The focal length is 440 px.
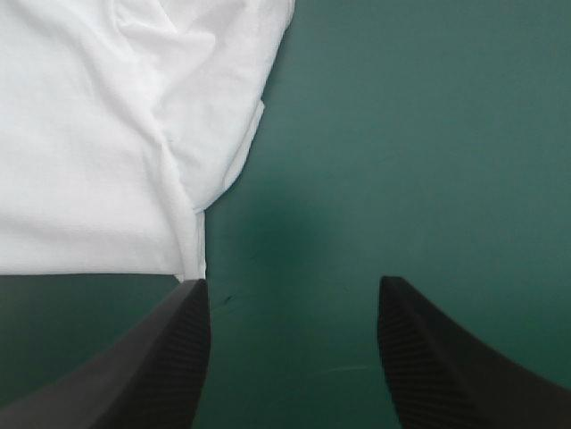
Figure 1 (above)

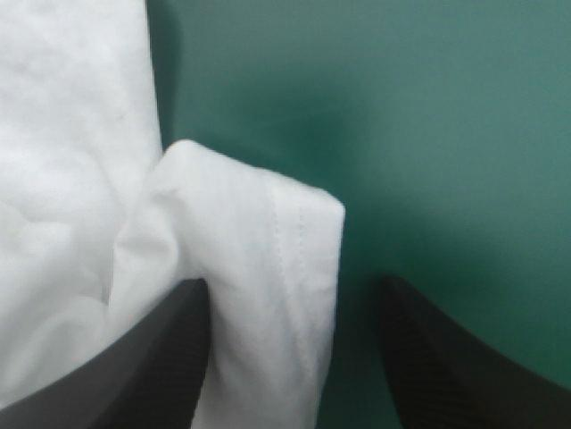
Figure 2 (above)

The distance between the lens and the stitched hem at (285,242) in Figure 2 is 4.6 inches.
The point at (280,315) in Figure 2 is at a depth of 4.6 inches.
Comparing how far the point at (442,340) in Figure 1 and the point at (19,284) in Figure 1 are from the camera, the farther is the point at (19,284) in Figure 1.
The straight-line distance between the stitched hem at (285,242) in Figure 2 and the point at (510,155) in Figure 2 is 2.4 inches.
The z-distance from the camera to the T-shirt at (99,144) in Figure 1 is 10.9 inches.
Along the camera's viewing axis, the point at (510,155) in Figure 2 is 4.4 inches out.
